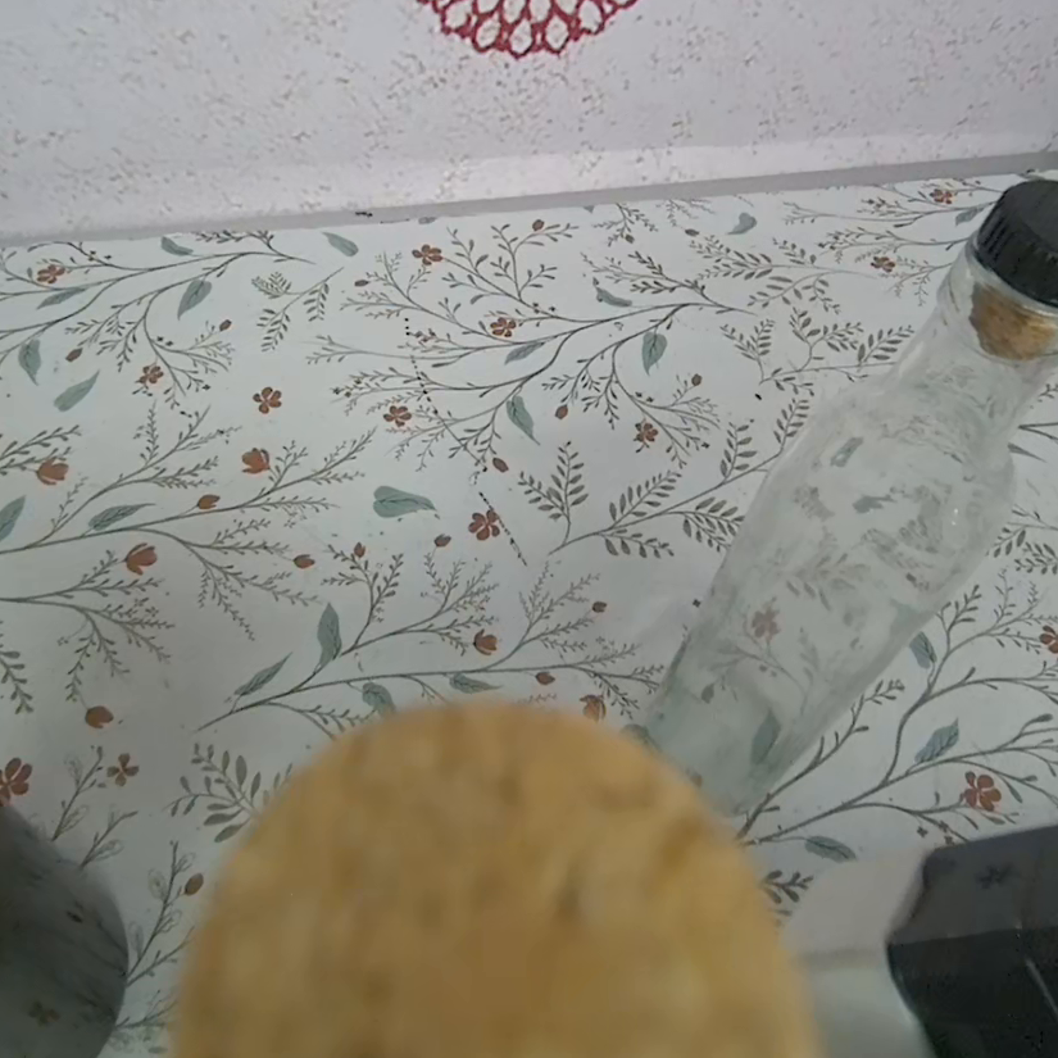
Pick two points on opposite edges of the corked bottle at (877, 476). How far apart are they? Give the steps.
Physical size ≈ 5.8 cm
Edges: (809, 425), (982, 555)
Apparent size = √((982 - 809)² + (555 - 425)²) = 216 px
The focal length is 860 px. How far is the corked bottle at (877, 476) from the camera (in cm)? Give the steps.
Distance = focal length · physical size / apparent size = 860 · 5.8 / 216 = 23.1 cm
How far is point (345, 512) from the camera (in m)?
0.439
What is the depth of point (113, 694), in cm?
38.2
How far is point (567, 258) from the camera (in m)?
0.551
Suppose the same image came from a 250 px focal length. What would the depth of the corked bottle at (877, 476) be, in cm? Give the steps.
Distance = focal length · physical size / apparent size = 250 · 5.8 / 216 = 6.7 cm
